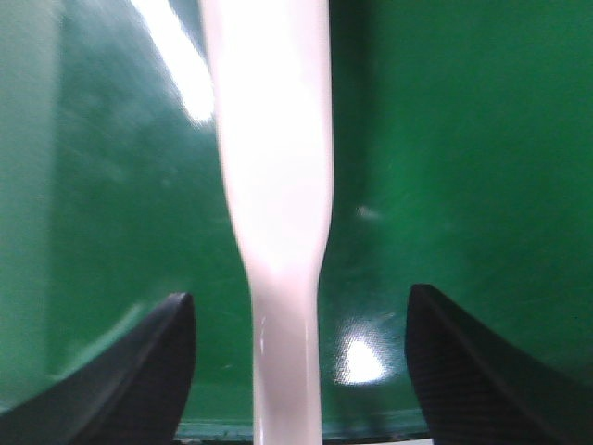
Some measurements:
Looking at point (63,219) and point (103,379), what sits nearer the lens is point (103,379).
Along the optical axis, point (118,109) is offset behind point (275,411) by 0.049 m.
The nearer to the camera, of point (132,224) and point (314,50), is point (314,50).
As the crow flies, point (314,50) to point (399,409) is 0.188 m.
